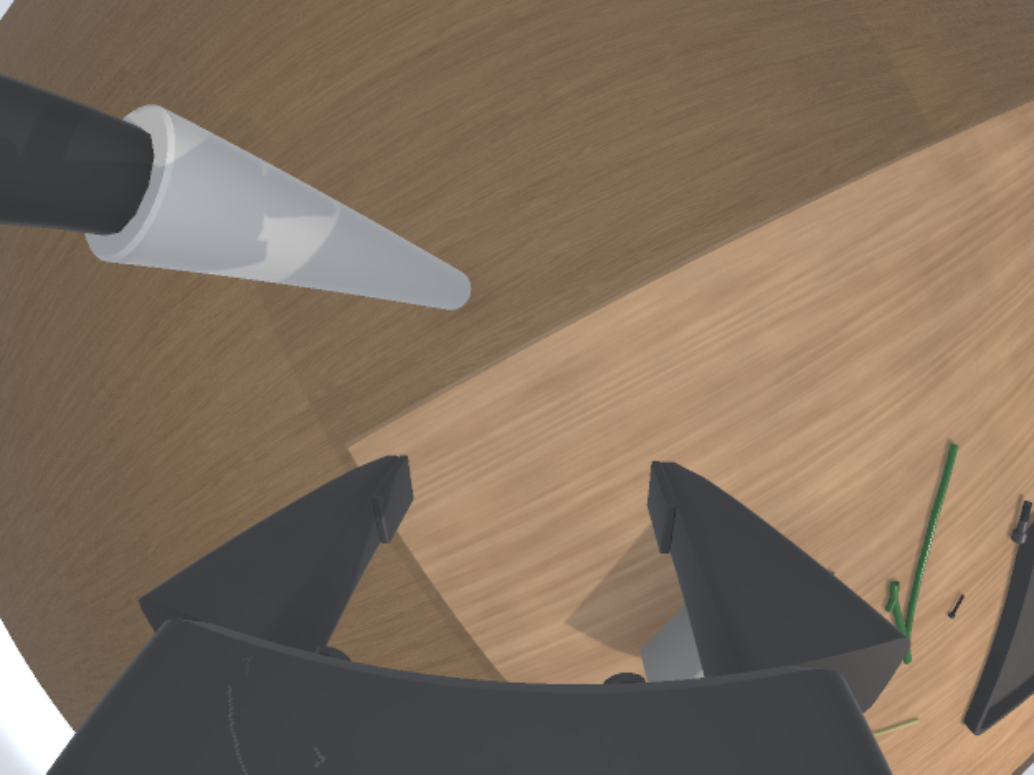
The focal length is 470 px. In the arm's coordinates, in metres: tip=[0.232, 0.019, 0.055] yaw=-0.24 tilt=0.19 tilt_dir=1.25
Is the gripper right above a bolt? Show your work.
Bolt: pixel (1021, 524)
Where the gripper would land: (538, 431)
Gap right in the image ≈ 0.317 m
Gap up in the image ≈ -0.070 m
Image right, in the arm's axes = (cos(yaw), sin(yaw)) = (cos(-0.24), sin(-0.24)) = (0.971, -0.238)
Image up, in the arm's axes = (-sin(yaw), cos(yaw)) = (0.238, 0.971)
Move = gap right × image right + gap up × image up = 0.317 × (0.971, -0.238) + (-0.070) × (0.238, 0.971) = (0.291, -0.143) m
Goal = tip + move = (0.232, 0.019) + (0.291, -0.143) = (0.523, -0.124) m
Length of the move = √(0.291² + (-0.143)²) = 0.324 m
Lined up (within 0.02 m)? 0.324 ≥ 0.02, so no
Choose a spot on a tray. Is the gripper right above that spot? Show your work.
Tray: pixel (1019, 599)
Where the gripper would land: (538, 431)
Gap right in the image ≈ 0.342 m
Gap up in the image ≈ -0.130 m
Image right, in the arm's axes = (cos(yaw), sin(yaw)) = (cos(-0.24), sin(-0.24)) = (0.971, -0.238)
Image up, in the arm's axes = (-sin(yaw), cos(yaw)) = (0.238, 0.971)
Move = gap right × image right + gap up × image up = 0.342 × (0.971, -0.238) + (-0.130) × (0.238, 0.971) = (0.301, -0.208) m
Goal = tip + move = (0.232, 0.019) + (0.301, -0.208) = (0.533, -0.189) m
Length of the move = √(0.301² + (-0.208)²) = 0.366 m
Lined up (within 0.02 m)? 0.366 ≥ 0.02, so no
